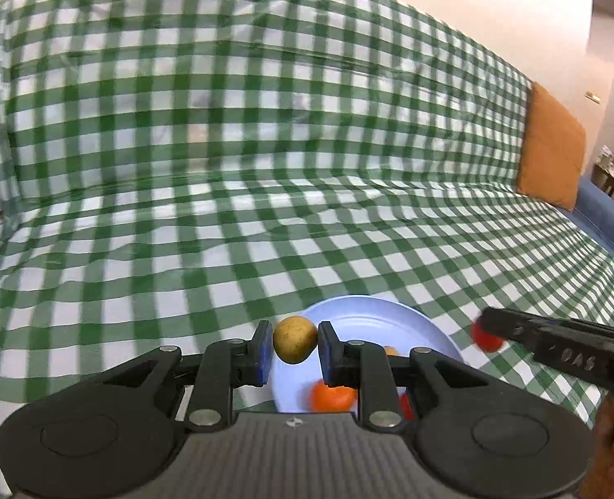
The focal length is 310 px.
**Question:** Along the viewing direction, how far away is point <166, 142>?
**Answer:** 17.5 inches

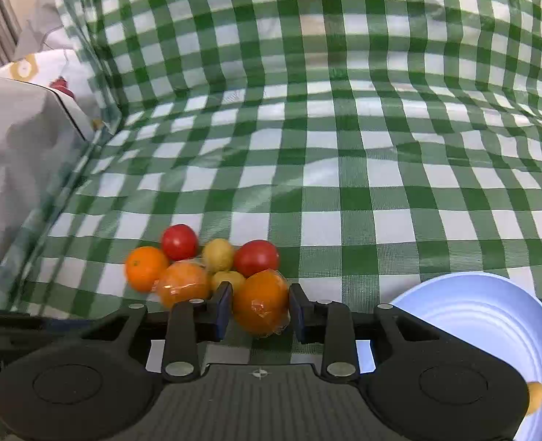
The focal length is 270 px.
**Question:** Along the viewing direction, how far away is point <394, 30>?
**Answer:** 11.5 inches

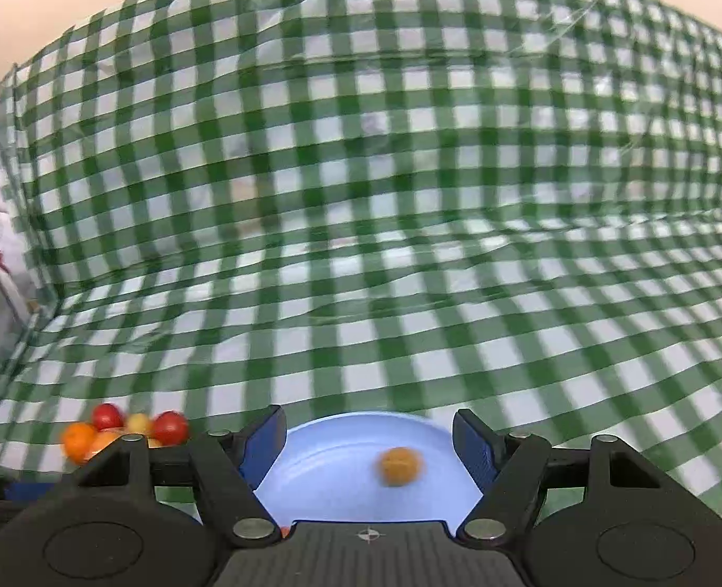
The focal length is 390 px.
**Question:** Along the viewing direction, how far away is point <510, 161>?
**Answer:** 20.2 inches

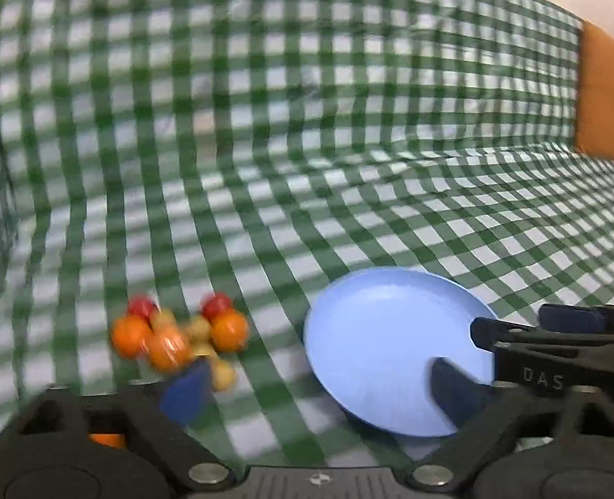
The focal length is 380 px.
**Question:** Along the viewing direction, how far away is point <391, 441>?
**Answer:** 10.6 inches

